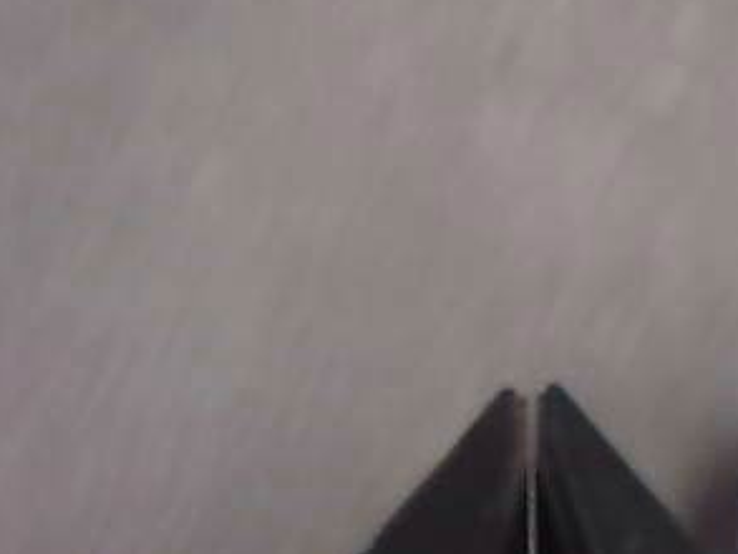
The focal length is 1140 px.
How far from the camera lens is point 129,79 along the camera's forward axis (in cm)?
40.3

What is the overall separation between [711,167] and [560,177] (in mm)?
74

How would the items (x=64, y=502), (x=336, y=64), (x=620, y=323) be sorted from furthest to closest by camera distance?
(x=336, y=64) → (x=620, y=323) → (x=64, y=502)

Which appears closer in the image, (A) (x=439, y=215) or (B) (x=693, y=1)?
(A) (x=439, y=215)

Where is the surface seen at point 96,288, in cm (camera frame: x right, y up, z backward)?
(-7.2, -0.2, -32.5)

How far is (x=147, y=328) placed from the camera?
318 mm

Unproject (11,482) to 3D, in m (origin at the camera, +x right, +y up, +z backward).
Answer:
(-0.078, -0.045, -0.276)

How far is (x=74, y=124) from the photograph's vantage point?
37.7 centimetres

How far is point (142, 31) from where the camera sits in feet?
1.41

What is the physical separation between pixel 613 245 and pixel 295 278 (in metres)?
0.12

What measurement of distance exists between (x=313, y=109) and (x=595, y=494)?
12.91 inches

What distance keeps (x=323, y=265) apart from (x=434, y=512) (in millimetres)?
256

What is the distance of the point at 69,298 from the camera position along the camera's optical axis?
321 millimetres

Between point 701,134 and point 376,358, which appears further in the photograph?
point 701,134

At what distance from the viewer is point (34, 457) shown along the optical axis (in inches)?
11.09

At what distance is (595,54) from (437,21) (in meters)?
0.07

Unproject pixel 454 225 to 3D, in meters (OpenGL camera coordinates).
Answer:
(0.028, 0.017, -0.380)

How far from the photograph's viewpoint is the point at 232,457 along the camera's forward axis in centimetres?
29.2

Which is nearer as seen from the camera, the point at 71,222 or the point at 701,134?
the point at 71,222

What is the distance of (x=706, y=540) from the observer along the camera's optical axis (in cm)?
30.5

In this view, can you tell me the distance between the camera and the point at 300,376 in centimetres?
31.6

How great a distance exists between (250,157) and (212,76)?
48 mm

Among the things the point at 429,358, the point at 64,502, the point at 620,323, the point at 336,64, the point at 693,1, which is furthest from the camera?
the point at 693,1
